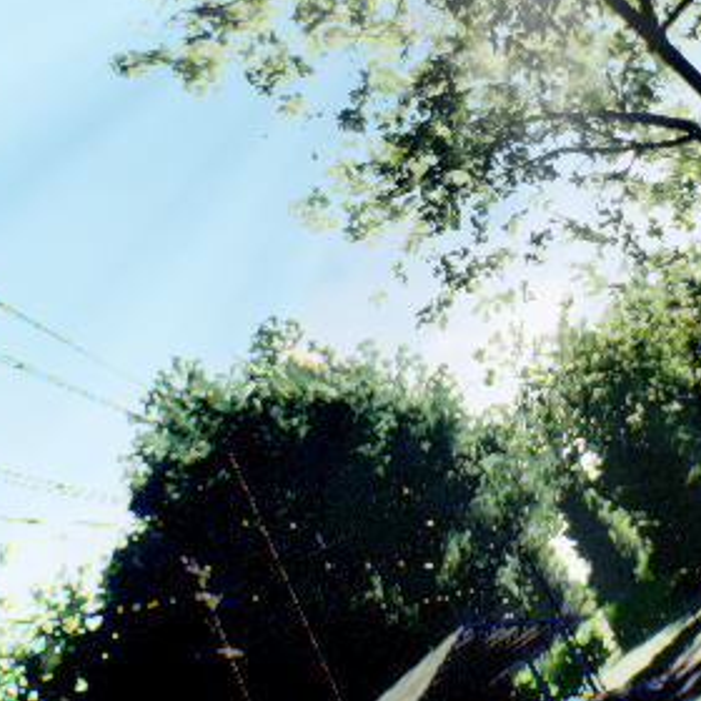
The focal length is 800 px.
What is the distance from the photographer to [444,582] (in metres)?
58.2

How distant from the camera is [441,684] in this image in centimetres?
3577

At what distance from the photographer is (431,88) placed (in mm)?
16804

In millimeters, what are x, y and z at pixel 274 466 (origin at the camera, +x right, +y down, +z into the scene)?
(-4235, 6915, 57712)

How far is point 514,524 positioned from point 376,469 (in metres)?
26.6

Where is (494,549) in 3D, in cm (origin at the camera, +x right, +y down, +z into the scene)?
(1407, 1766, 7825)

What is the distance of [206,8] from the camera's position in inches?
552

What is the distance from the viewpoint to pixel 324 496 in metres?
60.2

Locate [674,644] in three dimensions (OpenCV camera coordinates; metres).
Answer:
(20.41, 17.82, 51.11)

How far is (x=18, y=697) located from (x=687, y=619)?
43239 mm

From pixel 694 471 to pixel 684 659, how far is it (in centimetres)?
2014

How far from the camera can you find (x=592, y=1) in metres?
14.1

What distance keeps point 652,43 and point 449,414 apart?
5373cm

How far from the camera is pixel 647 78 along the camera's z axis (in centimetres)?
1775

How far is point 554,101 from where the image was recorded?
71.9ft

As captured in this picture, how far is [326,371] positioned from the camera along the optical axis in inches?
2365
